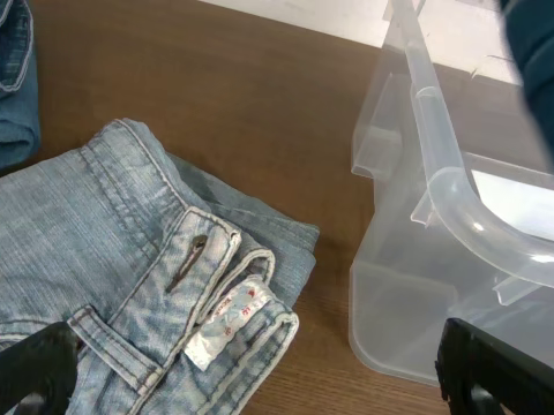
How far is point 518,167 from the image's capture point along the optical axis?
39.1 centimetres

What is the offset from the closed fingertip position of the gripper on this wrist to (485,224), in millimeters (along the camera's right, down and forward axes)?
(68, -29, 20)

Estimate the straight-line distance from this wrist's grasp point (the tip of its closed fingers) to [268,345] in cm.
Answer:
7.1

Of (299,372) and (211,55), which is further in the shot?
(211,55)

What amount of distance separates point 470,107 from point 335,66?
0.17 metres

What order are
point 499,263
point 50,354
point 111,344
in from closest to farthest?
point 50,354
point 499,263
point 111,344

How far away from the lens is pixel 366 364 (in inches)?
8.64

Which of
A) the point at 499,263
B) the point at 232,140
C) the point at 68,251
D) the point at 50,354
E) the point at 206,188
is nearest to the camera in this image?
the point at 50,354

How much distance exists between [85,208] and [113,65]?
0.24 meters

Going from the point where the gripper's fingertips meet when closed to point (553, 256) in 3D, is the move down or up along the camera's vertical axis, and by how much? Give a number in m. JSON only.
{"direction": "up", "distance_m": 0.020}

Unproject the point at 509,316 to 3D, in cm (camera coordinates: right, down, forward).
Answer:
(9.3, 4.4, 15.3)

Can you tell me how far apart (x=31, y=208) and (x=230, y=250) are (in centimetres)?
11.6

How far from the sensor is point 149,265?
187 mm

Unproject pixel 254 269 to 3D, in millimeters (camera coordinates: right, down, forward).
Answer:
(-11, 30, 180)

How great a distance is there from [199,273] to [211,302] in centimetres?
1.4

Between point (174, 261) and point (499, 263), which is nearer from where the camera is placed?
point (499, 263)

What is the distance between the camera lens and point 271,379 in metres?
0.20

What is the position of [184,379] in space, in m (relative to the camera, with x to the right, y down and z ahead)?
(-0.039, 0.071, 0.153)

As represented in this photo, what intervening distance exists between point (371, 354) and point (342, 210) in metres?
0.12

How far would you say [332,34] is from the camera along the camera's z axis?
1.772 feet

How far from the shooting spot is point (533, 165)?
39.6cm

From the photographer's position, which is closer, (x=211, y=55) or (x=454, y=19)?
(x=211, y=55)

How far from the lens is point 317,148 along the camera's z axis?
1.153ft

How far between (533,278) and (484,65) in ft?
1.70

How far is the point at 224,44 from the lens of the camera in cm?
45.5

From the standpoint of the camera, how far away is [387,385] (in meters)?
0.21

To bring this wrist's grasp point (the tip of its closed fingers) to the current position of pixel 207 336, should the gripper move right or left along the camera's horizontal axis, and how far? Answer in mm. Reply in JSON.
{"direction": "left", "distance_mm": 25}
